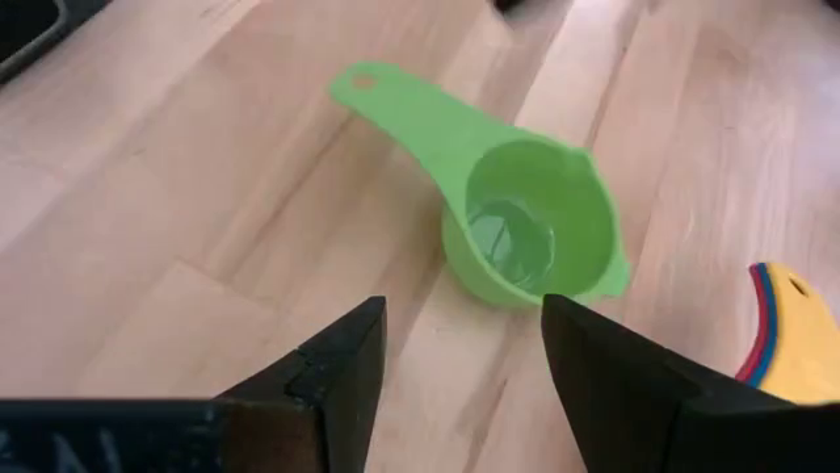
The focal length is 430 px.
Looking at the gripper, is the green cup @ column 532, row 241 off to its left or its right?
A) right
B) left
A)
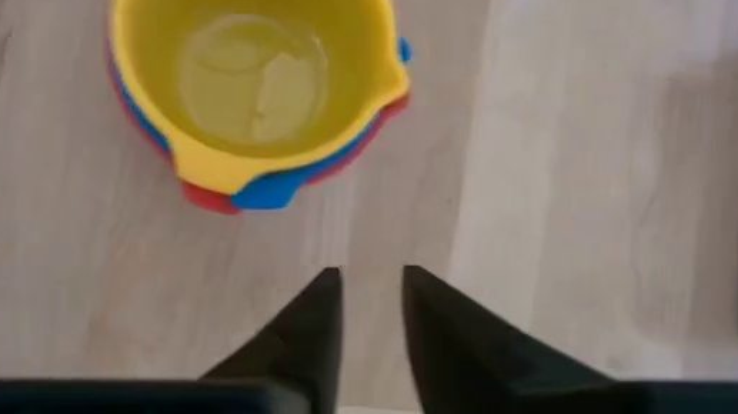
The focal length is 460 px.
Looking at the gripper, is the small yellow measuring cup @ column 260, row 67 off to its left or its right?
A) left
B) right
A)
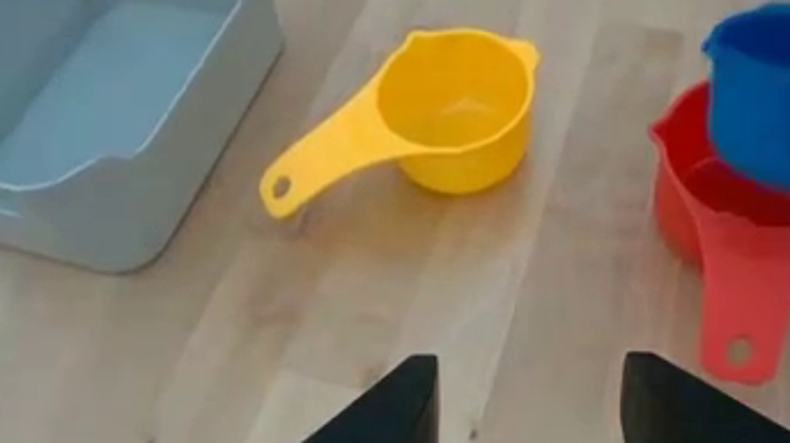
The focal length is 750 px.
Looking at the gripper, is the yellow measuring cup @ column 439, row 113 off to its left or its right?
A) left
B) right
A)
